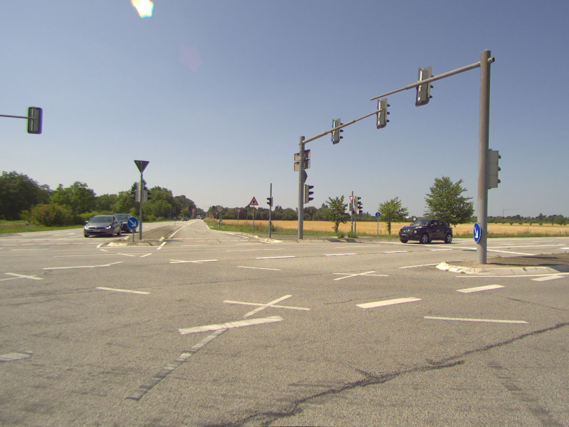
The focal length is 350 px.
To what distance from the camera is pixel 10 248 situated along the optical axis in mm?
13760

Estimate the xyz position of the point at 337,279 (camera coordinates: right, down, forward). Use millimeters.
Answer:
(1223, 1463, 8019)

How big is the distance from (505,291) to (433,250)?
7915 millimetres

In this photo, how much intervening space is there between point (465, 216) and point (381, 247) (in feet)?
114

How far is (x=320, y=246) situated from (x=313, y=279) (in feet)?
25.6

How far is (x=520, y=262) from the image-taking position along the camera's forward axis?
1032 cm

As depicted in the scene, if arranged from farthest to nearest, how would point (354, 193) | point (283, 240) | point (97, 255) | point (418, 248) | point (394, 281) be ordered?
1. point (354, 193)
2. point (283, 240)
3. point (418, 248)
4. point (97, 255)
5. point (394, 281)

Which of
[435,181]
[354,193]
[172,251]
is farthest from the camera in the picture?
[435,181]

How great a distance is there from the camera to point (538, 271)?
9.58 meters

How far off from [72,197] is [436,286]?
68.2 meters

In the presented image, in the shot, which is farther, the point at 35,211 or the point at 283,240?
the point at 35,211

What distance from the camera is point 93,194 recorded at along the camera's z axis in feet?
214

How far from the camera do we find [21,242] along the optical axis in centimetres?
1698

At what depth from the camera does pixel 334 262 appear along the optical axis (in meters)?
10.6

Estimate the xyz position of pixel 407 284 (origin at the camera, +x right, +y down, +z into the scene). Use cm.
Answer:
(268, 149, 749)

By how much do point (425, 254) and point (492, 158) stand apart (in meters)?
4.24

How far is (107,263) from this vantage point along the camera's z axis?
974cm

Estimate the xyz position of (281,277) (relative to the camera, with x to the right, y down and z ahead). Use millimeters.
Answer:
(-63, 1413, 8118)

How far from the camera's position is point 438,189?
45350mm

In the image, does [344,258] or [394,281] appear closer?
[394,281]

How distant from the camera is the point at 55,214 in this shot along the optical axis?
53.7 m

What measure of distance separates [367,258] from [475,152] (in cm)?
465

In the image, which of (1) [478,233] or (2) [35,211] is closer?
(1) [478,233]
